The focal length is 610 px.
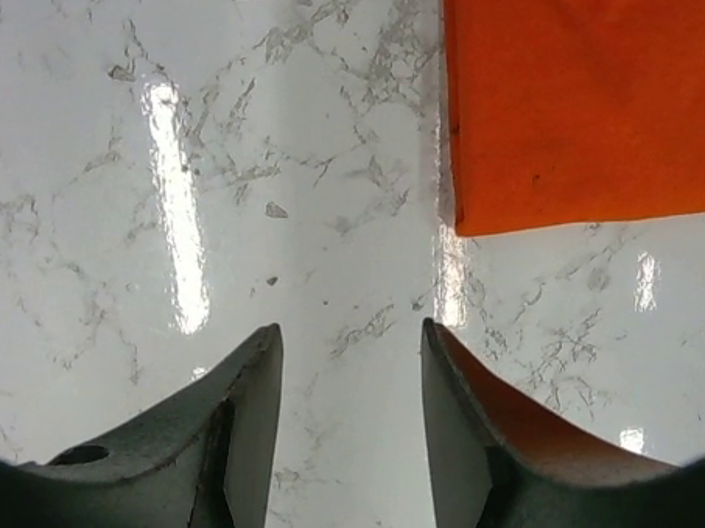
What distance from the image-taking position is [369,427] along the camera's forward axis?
1.050ft

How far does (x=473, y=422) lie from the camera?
86mm

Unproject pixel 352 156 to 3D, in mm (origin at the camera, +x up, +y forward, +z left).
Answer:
(48, 273, 0)

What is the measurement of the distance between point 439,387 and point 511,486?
49 mm

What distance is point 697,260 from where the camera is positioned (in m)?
0.312

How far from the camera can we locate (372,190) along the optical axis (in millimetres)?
279

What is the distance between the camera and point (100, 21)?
0.242 meters

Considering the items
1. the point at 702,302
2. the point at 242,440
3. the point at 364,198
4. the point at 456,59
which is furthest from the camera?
the point at 702,302

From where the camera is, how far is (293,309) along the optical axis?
29.3cm

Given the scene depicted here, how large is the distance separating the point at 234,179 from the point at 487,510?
21.9 centimetres

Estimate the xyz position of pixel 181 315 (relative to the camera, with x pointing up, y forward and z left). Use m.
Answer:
(-0.024, 0.287, 0.080)

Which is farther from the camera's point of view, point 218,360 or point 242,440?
point 218,360

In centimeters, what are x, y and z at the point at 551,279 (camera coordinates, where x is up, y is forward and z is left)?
(-0.8, 30.5, -10.0)

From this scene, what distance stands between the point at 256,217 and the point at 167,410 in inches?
7.46

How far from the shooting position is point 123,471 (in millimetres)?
66

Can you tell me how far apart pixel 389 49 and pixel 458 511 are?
212 millimetres

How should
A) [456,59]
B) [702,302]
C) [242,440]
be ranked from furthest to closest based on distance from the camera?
[702,302], [456,59], [242,440]

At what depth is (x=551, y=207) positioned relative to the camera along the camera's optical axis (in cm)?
27.2

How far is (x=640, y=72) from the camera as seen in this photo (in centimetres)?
25.7

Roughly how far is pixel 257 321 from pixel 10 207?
118 mm

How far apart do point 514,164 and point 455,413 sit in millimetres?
190

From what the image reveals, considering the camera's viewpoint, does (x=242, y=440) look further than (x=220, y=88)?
No

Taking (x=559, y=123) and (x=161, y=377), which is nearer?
(x=559, y=123)
